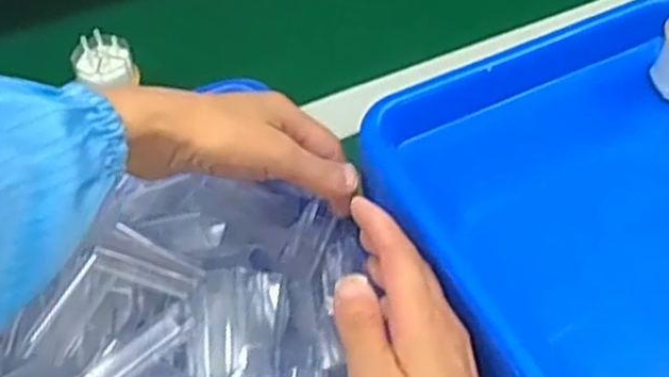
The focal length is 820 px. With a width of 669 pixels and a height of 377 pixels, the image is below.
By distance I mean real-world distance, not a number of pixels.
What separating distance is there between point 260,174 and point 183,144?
4.3 cm

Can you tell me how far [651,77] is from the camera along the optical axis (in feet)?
1.645

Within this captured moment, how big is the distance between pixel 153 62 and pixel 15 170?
46.1cm

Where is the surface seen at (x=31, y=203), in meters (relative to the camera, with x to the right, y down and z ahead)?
(-0.119, 0.006, 0.329)

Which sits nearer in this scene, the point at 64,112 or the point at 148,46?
the point at 64,112

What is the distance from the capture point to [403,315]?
14.66 inches

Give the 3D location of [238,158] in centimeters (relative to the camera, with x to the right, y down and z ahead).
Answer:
(-4.7, -1.5, 40.5)

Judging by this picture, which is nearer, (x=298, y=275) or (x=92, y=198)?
(x=92, y=198)

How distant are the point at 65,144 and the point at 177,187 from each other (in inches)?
6.58

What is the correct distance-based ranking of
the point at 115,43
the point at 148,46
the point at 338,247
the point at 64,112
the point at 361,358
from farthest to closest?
the point at 148,46, the point at 115,43, the point at 338,247, the point at 361,358, the point at 64,112

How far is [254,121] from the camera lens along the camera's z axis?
1.337ft

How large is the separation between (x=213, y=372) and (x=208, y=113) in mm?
134

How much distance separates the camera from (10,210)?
1.071 feet

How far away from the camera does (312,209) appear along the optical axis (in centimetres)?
47.6

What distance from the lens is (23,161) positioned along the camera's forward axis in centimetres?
32.8

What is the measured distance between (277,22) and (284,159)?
39.1 cm

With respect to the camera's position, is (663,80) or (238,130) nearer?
(238,130)

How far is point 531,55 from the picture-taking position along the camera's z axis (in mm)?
491

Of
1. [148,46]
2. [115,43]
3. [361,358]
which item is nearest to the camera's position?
[361,358]

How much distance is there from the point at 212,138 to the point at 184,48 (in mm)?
400

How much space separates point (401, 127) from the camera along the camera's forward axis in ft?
1.553

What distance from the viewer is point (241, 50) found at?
0.781 m

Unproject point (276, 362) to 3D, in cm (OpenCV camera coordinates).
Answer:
(-3.0, 9.0, 43.4)
